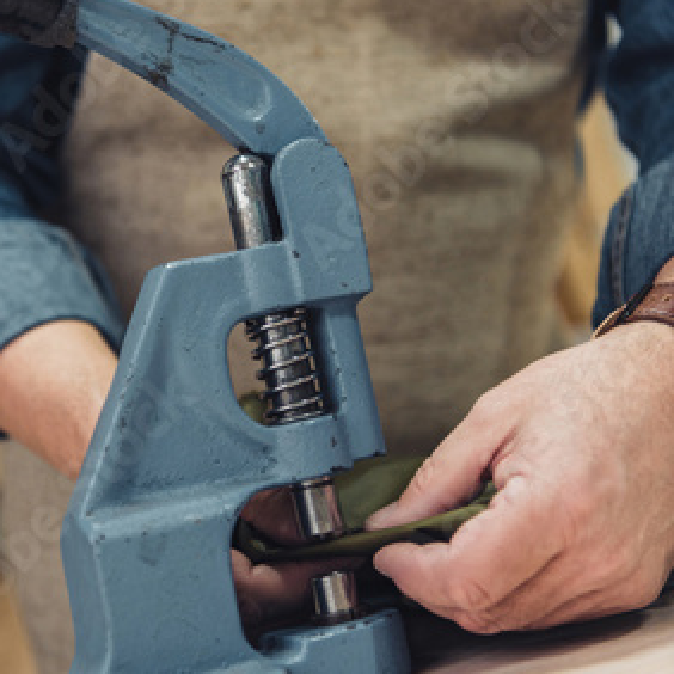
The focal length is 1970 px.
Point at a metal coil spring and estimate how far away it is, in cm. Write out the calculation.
Location: (288, 366)
Edge pixels: (276, 314), (297, 419)
Size in the image = √((297 - 276)² + (419 - 314)²) = 107 px
Actual size ≈ 4.2 cm
Distance from the camera = focal length · actual size / size in the image = 1970 · 4.2 / 107 = 77.3 cm
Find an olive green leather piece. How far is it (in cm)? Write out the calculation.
Location: (357, 510)
Edge pixels: (237, 548), (493, 486)
Size in the image = √((493 - 237)² + (548 - 486)²) = 263 px
Actual size ≈ 11.3 cm
Distance from the camera = focal length · actual size / size in the image = 1970 · 11.3 / 263 = 84.6 cm
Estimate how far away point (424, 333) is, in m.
1.199
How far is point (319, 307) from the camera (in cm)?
77.5
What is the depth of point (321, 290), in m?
0.770
